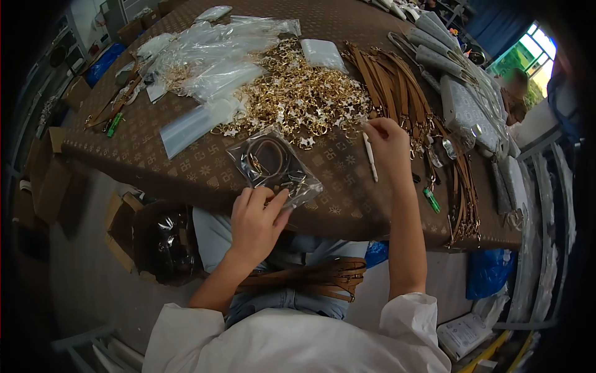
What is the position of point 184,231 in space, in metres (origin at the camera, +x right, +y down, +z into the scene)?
(-0.394, 0.152, 0.566)

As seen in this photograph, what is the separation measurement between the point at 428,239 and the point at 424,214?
6.4cm

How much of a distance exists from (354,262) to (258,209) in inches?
14.21

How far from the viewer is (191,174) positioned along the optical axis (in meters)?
0.33

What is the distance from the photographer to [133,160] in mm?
306

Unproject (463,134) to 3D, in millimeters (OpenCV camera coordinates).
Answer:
(401, -127, 314)

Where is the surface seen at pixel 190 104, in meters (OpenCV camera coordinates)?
(-0.255, -0.197, 0.373)

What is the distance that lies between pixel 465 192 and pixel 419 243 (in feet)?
1.06

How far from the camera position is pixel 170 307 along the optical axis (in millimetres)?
206

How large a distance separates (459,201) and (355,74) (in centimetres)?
48.5

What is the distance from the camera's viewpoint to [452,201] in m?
0.41

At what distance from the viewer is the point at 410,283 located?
0.27m

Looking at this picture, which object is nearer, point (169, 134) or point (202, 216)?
point (169, 134)

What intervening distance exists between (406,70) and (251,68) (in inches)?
17.41

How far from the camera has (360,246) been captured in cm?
53.0

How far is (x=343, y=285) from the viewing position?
0.46 metres

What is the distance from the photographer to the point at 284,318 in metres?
0.23

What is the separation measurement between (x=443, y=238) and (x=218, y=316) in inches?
21.30

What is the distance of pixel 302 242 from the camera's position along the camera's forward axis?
2.325ft
